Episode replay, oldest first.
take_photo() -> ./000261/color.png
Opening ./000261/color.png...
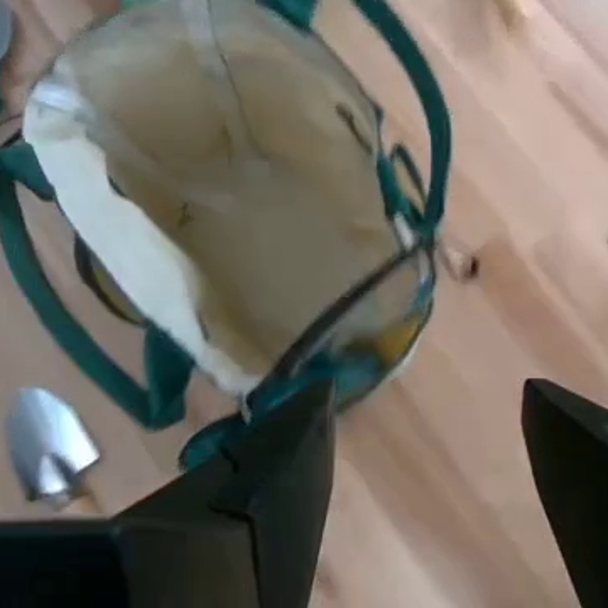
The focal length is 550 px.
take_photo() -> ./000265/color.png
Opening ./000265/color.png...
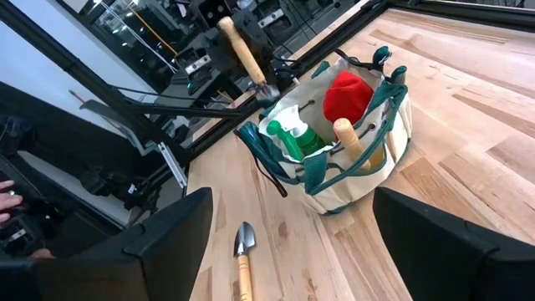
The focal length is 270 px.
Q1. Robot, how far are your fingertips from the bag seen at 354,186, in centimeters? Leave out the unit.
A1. 24.6

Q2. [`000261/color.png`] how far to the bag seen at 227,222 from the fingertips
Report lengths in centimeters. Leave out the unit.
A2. 29.2

